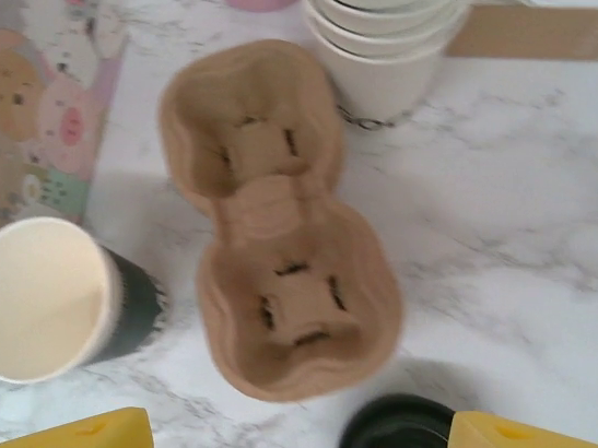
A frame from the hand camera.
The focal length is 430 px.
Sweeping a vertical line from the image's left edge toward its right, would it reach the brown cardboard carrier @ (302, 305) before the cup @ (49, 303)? no
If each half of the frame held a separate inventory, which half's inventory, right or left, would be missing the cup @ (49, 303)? right
